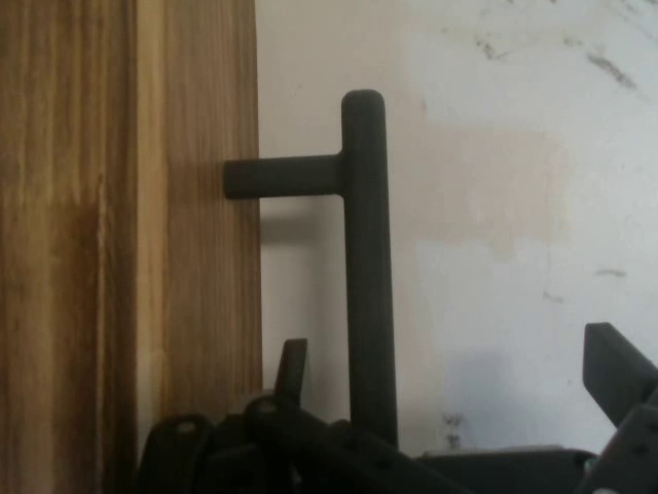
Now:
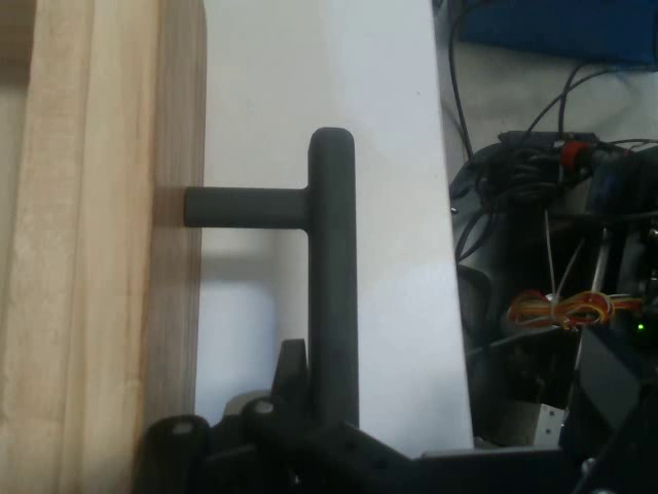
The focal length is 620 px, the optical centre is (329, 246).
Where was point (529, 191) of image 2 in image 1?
out of view
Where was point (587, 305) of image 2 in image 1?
out of view
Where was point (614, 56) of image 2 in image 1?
out of view
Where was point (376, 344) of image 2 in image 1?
out of view
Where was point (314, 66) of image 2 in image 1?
out of view
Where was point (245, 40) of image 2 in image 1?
out of view
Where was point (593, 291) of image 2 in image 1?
out of view
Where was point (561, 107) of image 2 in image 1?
out of view
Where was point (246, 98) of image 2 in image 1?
out of view
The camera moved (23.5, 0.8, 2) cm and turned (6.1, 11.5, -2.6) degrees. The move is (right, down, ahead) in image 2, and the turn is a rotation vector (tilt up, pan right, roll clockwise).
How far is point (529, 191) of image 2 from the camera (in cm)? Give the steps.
In image 1: out of view, so can't triangulate
Depth ≈ 66.4 cm
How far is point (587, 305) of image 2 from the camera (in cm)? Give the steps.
In image 1: out of view, so can't triangulate
Depth ≈ 53.7 cm
